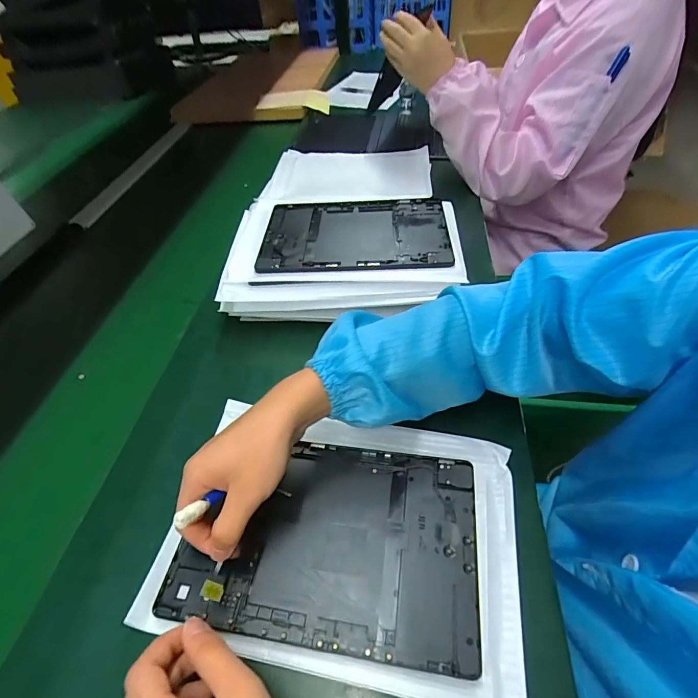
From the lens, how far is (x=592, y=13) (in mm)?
527

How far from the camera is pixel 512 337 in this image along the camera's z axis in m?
0.336

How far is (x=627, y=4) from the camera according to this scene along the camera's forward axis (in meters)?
0.510

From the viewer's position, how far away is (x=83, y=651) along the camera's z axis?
0.288 metres

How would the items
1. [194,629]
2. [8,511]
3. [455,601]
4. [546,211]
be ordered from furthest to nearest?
[546,211] → [8,511] → [455,601] → [194,629]

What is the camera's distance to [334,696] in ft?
0.885

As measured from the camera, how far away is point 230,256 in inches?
19.63

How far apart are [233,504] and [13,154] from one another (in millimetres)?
1847

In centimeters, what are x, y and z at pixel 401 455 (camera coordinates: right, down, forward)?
(4.9, 9.8, 37.7)

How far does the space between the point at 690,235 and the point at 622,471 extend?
208mm

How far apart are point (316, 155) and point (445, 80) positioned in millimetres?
266

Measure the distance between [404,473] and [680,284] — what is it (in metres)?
0.245

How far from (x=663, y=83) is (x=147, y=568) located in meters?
0.881

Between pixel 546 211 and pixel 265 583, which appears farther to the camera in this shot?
pixel 546 211

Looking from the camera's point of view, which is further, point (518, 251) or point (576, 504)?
point (518, 251)

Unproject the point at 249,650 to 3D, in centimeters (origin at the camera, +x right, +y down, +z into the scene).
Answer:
(-7.0, 21.0, 28.3)

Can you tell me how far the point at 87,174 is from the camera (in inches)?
61.67

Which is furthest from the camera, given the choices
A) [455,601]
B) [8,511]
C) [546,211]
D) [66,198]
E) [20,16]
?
[66,198]

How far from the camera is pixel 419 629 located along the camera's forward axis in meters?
0.288

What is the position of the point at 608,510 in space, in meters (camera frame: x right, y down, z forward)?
(0.226, 0.141, 0.355)

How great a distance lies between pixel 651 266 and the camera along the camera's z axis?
0.875ft

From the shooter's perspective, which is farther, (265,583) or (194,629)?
(265,583)

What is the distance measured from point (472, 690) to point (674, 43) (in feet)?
2.628
